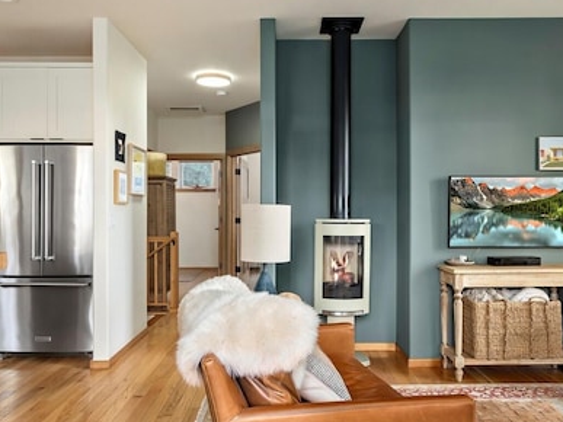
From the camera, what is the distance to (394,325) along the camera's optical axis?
4312 mm

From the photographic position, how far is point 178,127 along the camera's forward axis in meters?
7.58

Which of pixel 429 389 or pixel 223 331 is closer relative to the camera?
pixel 223 331

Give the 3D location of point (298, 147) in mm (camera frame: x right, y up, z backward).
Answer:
(152, 554, -4361)

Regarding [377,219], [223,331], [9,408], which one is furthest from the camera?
[377,219]

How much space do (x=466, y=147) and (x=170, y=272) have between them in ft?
12.1

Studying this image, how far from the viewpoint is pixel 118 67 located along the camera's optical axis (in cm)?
418

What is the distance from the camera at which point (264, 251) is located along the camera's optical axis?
136 inches

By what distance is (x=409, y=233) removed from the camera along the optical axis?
391cm

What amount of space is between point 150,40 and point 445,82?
2563 millimetres

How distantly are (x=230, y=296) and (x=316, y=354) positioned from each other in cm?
43

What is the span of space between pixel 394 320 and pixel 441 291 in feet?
2.14

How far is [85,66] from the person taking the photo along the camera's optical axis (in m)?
4.15

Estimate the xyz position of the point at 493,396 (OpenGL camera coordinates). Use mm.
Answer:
(1390, -1217, -3228)

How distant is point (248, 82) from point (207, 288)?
438cm

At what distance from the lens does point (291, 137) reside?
14.3 feet

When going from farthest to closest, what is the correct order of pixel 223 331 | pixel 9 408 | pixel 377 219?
1. pixel 377 219
2. pixel 9 408
3. pixel 223 331

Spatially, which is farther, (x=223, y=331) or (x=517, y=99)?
(x=517, y=99)

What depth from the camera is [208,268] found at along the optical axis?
9.74 metres

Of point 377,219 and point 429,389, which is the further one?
point 377,219

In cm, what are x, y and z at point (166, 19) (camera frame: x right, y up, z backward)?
(-92, 152, -395)

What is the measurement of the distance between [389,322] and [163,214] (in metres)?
3.36

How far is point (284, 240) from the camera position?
3.53 m
